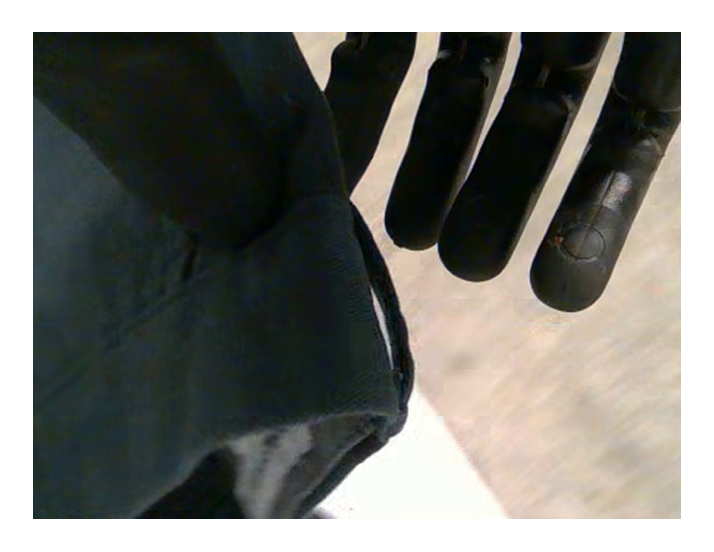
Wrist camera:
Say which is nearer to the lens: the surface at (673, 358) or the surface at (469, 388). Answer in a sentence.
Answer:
The surface at (673, 358) is the nearer one.
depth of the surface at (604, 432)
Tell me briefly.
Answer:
23.8 inches.
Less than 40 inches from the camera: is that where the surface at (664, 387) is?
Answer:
Yes.
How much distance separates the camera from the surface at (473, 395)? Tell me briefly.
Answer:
Estimated at 26.7 inches.
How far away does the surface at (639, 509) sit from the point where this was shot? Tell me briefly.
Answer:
23.1 inches from the camera.
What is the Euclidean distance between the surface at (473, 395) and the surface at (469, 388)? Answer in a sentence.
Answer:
That's roughly 0.3 inches.
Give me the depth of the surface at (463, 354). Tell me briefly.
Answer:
Somewhere near 27.0 inches.
